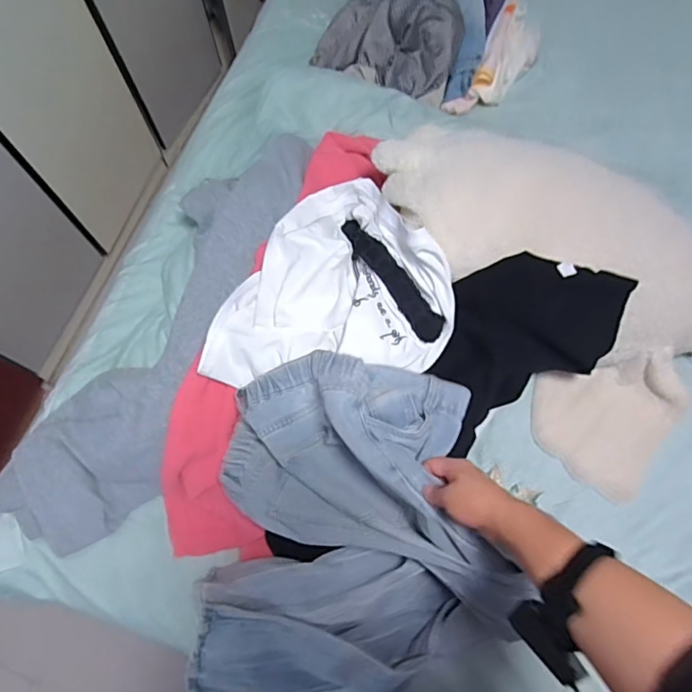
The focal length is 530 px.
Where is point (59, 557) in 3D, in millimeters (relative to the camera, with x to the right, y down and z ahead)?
(-455, 335, 839)

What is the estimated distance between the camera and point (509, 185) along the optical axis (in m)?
0.720

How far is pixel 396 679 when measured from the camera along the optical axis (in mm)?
710

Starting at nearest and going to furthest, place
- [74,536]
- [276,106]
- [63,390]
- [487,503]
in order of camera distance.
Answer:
[487,503] → [74,536] → [63,390] → [276,106]

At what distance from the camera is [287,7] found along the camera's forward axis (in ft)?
3.984

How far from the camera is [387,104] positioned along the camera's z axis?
102.9 centimetres

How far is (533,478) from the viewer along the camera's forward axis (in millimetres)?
832

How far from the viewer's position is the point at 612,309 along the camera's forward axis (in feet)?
2.414

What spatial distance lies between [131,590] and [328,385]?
0.482m

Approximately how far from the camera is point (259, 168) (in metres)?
0.941

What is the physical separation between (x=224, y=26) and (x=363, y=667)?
67.97 inches

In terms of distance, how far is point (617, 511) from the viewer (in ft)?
2.723

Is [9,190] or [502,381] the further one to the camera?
[9,190]

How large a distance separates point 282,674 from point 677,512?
2.082ft

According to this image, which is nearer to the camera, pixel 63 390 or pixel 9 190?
pixel 63 390

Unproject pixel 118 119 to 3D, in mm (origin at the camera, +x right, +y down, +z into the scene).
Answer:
(-609, -607, 1382)

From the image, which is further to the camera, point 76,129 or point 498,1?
point 76,129

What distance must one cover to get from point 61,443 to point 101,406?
85 mm

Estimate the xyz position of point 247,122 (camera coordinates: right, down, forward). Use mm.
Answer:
(-199, -450, 1044)

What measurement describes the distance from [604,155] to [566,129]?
97mm

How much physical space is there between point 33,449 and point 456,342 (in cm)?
68.9

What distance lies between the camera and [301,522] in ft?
2.360

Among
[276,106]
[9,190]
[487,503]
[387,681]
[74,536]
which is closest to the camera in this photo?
[487,503]
